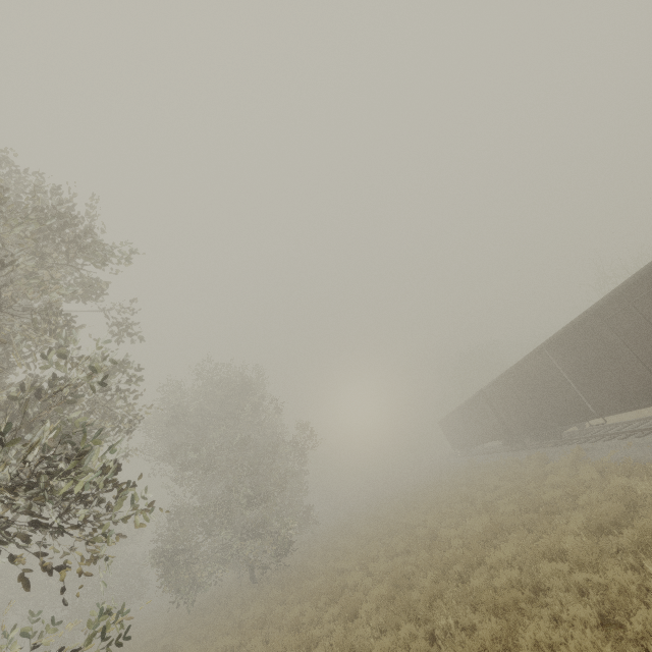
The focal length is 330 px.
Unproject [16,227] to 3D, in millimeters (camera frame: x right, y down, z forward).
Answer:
(-5239, -1666, 5523)

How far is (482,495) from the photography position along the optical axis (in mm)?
16797

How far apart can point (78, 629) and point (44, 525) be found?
3315 centimetres

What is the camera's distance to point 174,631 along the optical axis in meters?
18.3

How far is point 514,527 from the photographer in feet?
35.1

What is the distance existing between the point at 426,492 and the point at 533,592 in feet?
64.9

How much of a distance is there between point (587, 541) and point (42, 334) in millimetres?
12733

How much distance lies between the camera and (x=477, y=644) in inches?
217

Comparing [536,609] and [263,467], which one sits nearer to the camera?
[536,609]

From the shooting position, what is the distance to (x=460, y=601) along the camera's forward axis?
7.87 metres

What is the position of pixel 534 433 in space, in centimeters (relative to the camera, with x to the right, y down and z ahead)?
(1310, 676, 2050)

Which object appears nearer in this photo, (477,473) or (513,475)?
(513,475)

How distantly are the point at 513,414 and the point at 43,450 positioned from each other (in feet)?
76.0

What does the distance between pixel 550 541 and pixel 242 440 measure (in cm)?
1833

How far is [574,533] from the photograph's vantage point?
815cm

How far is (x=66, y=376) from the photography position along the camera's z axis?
8500 mm

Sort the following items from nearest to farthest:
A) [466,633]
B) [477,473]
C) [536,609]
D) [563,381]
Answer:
[536,609] → [466,633] → [563,381] → [477,473]

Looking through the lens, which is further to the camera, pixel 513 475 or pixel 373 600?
pixel 513 475

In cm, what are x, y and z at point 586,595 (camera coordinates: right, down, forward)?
(490, 508, 614)

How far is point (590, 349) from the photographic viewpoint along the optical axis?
1263cm

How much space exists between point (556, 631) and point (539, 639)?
0.40m

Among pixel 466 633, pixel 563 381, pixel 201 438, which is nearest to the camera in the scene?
pixel 466 633

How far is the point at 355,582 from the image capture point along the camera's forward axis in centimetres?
1302
